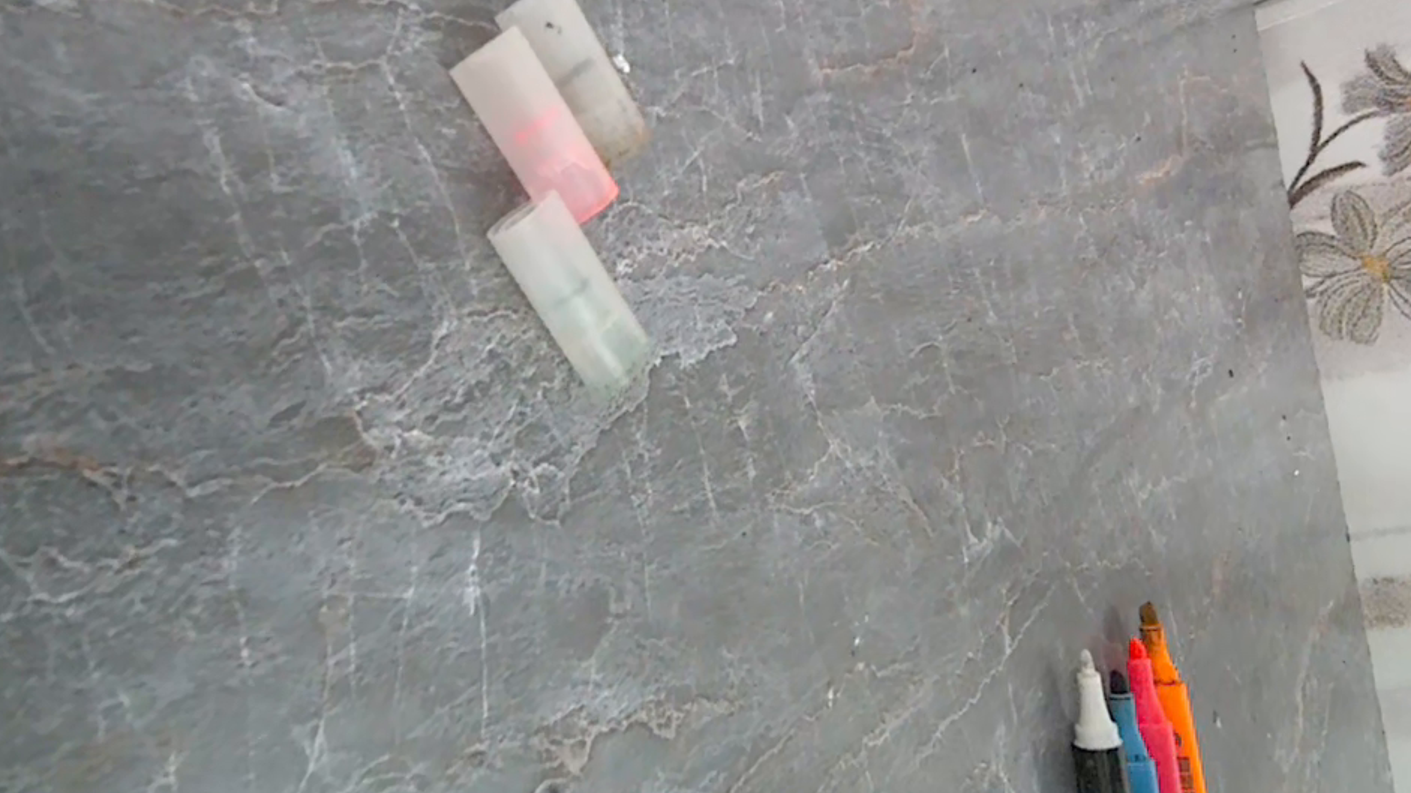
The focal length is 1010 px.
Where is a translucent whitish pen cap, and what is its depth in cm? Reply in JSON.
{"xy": [543, 249], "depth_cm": 18.2}
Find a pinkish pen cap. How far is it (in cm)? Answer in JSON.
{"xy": [504, 80], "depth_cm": 18.5}
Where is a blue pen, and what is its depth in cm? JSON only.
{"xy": [1123, 705], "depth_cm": 32.7}
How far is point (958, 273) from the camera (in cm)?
31.6
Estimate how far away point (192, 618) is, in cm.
14.0
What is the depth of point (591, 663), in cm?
18.8
